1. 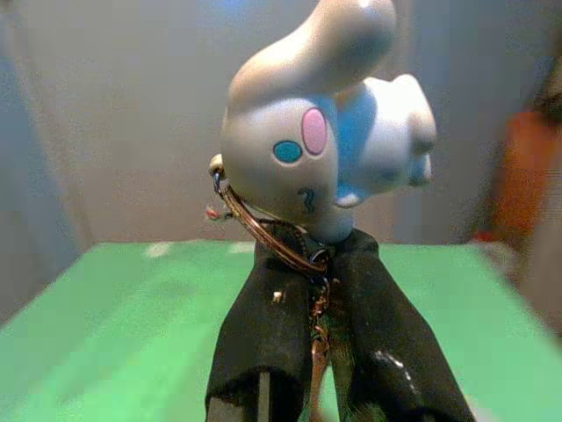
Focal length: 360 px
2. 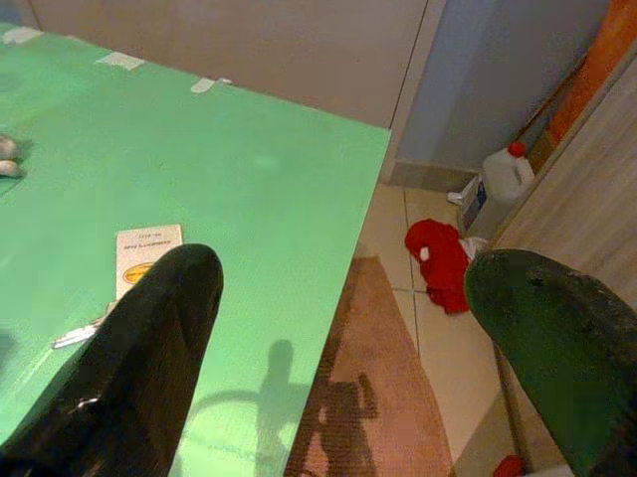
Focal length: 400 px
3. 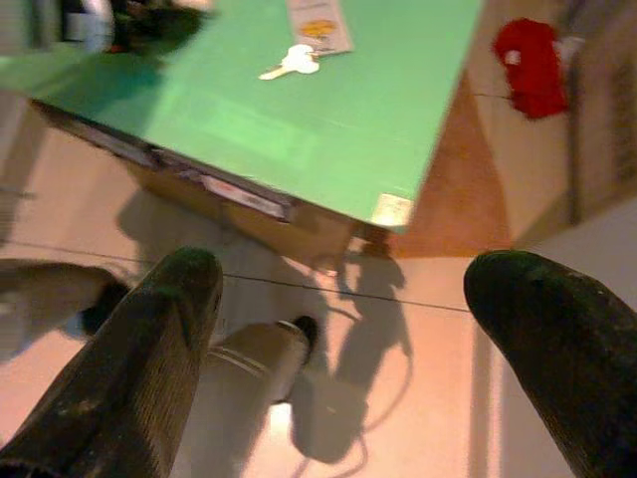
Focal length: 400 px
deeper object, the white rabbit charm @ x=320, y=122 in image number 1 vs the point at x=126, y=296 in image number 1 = The point at x=126, y=296 in image number 1
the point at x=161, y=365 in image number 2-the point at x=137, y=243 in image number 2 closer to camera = The point at x=161, y=365 in image number 2
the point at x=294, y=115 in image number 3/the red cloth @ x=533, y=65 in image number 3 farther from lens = The red cloth @ x=533, y=65 in image number 3
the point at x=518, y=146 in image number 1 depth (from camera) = 893 mm
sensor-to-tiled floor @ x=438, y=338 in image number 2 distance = 884 mm
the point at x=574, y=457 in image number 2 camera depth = 72 mm
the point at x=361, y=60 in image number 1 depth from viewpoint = 68 mm
